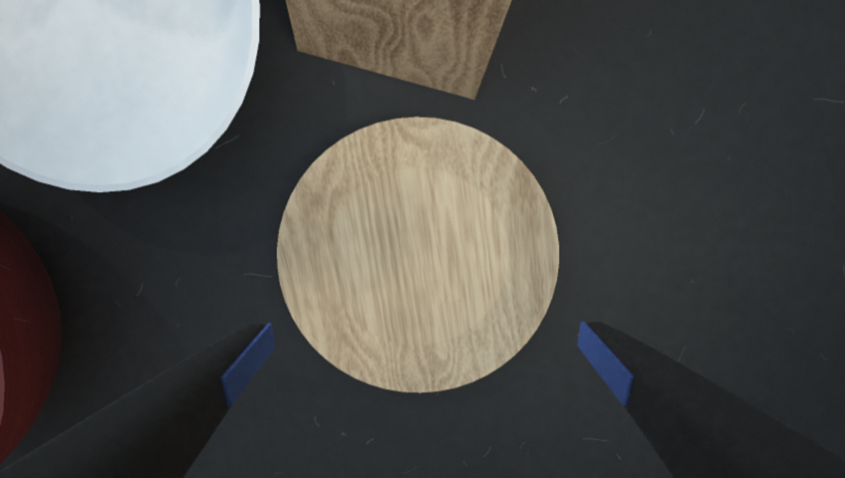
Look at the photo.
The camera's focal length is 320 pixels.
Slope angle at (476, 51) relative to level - 58°
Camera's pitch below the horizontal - 81°
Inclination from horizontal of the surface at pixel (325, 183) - 24°
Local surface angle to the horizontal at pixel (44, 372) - 66°
